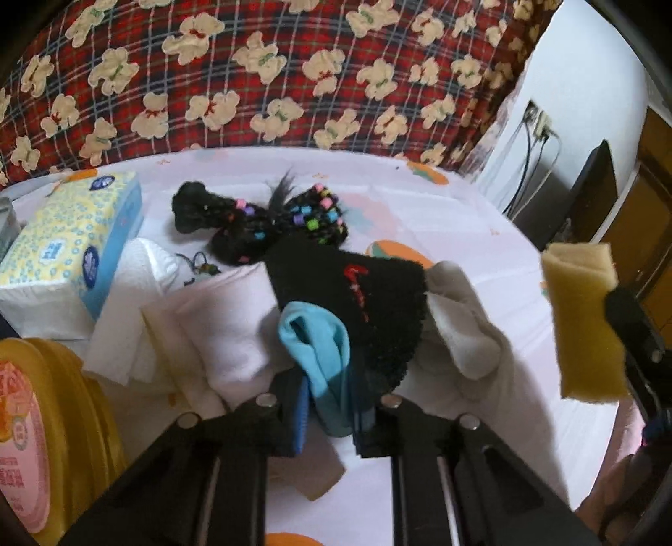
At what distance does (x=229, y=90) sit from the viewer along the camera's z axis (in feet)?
0.814

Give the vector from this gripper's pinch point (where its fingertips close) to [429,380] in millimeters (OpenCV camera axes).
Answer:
(63, 23, 13)

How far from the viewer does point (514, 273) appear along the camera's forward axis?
269 millimetres

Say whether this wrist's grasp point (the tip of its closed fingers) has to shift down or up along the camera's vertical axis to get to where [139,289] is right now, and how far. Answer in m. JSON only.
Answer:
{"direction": "up", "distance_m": 0.034}

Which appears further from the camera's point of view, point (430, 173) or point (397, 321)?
point (430, 173)

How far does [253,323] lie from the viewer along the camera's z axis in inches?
3.82

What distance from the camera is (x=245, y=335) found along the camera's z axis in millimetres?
95

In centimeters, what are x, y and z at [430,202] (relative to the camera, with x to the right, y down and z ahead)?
(14.7, -12.2, 33.6)

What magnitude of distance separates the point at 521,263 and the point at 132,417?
0.447 metres

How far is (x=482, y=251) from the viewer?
0.923ft

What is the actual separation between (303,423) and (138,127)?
39.3 centimetres

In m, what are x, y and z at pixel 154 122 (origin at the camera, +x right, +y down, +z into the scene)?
(-0.236, -0.224, 0.234)

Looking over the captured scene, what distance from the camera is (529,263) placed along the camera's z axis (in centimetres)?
30.4

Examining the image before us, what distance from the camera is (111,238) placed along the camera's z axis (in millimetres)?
118

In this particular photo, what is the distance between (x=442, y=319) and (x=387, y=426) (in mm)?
82

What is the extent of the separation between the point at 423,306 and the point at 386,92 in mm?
378

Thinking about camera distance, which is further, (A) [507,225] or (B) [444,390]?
(A) [507,225]

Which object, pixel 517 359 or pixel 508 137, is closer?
pixel 517 359

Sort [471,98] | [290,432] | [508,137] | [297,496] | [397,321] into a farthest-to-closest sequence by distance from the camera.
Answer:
[508,137]
[471,98]
[397,321]
[297,496]
[290,432]

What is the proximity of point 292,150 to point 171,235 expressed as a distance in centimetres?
25.3

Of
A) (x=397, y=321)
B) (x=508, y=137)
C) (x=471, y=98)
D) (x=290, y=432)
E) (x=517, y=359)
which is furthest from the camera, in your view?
(x=508, y=137)

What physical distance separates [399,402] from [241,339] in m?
0.062

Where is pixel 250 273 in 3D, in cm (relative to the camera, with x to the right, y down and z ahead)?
(-3.3, -0.6, 10.6)

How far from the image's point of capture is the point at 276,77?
0.839ft

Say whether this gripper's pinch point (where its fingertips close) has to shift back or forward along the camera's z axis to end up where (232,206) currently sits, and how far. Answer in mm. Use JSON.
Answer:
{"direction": "forward", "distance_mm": 21}

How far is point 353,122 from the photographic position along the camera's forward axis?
0.357 meters

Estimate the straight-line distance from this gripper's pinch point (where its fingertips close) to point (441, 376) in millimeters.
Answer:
78
